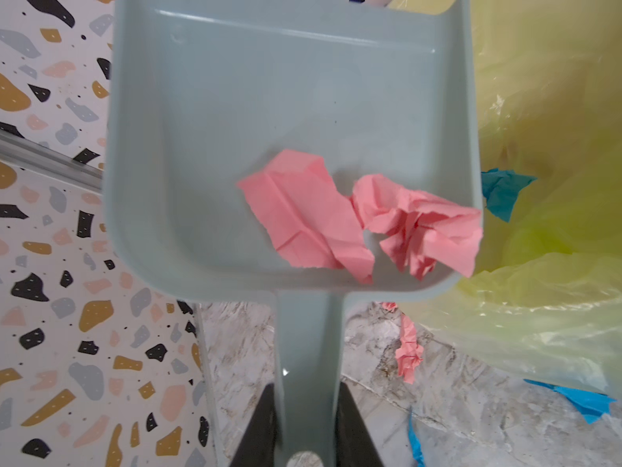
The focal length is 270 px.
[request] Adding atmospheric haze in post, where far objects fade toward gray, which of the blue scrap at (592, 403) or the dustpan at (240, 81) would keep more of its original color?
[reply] the dustpan
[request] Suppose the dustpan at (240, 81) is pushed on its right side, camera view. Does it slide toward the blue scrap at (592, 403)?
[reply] no
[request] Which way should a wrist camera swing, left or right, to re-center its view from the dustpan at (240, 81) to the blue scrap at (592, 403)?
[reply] right
